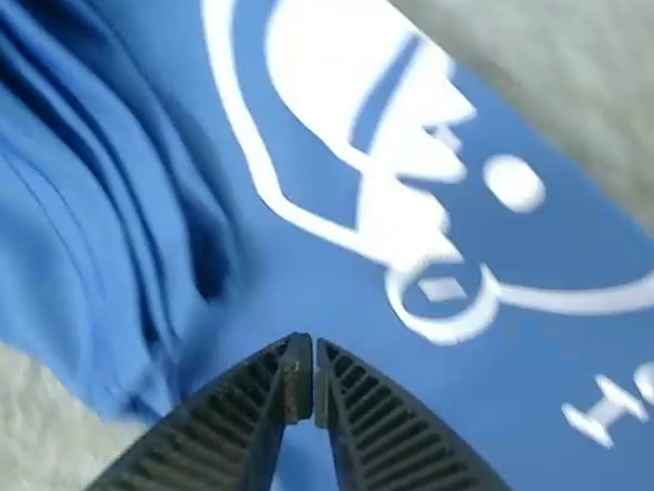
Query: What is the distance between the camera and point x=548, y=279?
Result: 6.4 inches.
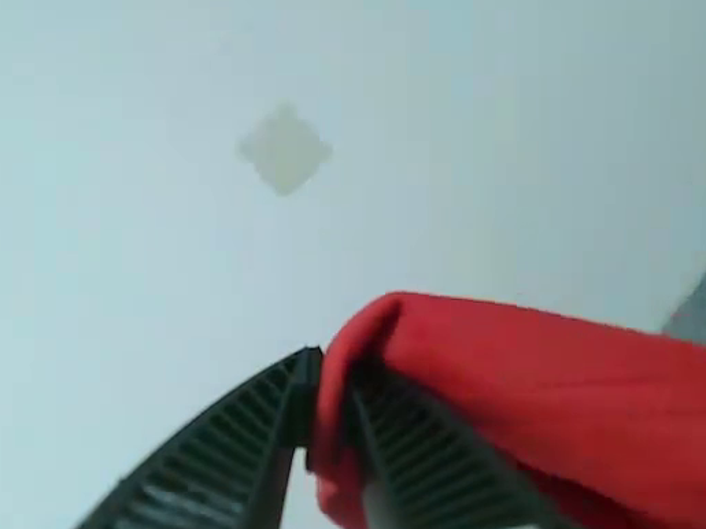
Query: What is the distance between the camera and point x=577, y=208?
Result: 21.9 inches.
